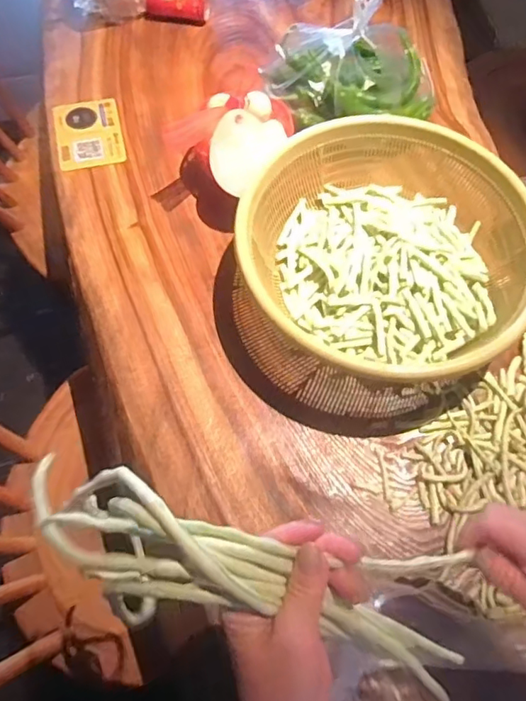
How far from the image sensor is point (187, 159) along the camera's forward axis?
73.2cm

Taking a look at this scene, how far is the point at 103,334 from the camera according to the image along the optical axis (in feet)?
2.079

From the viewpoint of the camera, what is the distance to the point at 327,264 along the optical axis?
0.609m

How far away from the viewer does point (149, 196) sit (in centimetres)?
70.9

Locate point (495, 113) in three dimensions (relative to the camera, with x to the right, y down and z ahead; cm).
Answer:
(51.9, -53.1, 114.9)

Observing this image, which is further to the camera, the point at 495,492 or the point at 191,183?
the point at 191,183

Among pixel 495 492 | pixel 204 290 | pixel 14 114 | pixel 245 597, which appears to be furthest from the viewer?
pixel 14 114

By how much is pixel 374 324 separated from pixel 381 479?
163 mm

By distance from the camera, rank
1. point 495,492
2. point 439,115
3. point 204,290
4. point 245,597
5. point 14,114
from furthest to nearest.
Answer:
point 14,114 > point 439,115 > point 204,290 > point 495,492 > point 245,597

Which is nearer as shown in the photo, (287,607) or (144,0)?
(287,607)

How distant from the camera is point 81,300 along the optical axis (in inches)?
26.05

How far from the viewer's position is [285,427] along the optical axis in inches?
23.51

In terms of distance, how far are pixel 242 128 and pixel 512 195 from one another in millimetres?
318

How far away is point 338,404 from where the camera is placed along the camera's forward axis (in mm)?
605

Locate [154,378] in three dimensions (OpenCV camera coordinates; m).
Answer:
(-0.120, 0.029, 0.615)

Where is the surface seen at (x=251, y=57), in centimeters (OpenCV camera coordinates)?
(-1.9, -46.8, 82.6)

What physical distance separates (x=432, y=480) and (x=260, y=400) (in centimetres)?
19.8

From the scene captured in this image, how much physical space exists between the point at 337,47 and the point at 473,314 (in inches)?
15.12

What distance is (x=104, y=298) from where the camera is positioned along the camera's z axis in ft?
2.136

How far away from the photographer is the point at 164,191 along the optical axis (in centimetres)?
71.3

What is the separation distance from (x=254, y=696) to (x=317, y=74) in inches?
26.33

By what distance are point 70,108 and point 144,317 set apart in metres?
0.362
